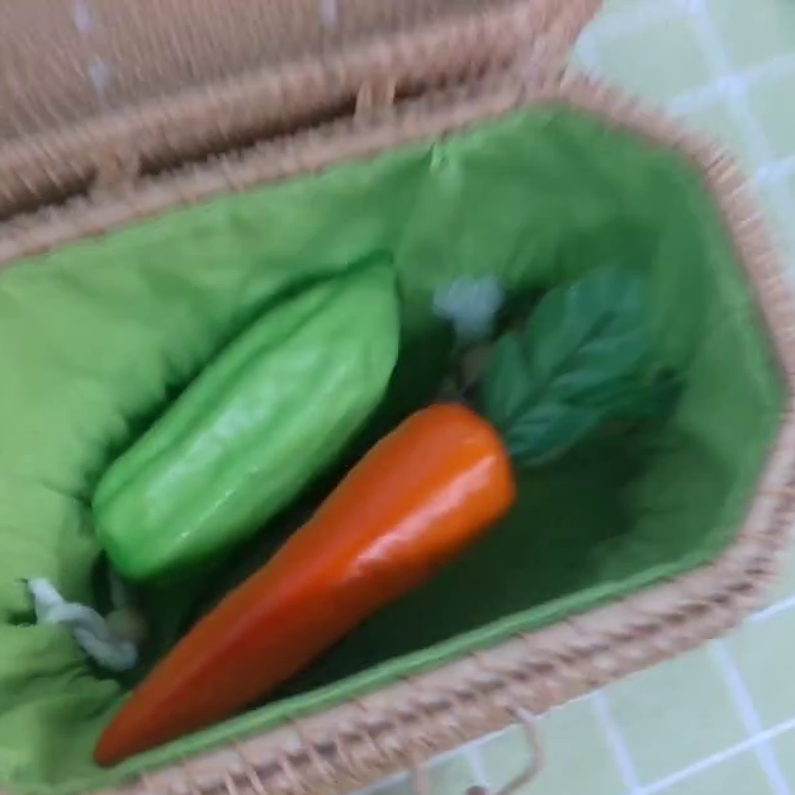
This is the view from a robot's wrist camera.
**Question:** Measure the carrot at [322, 572] to the light-green pod at [246, 419], straight line. [centimetres] Just the number.
**Answer:** 5.6

**Question:** Width of the light-green pod at [246, 419] please. [centimetres] Just the number.
**Answer:** 4.8

**Question:** In the real world, how long is the light-green pod at [246, 419] in centimetres? Just the number.
**Answer:** 12.5

**Question:** Say the depth of the carrot at [322, 572]. [centimetres] Just the number.
**Answer:** 33.2

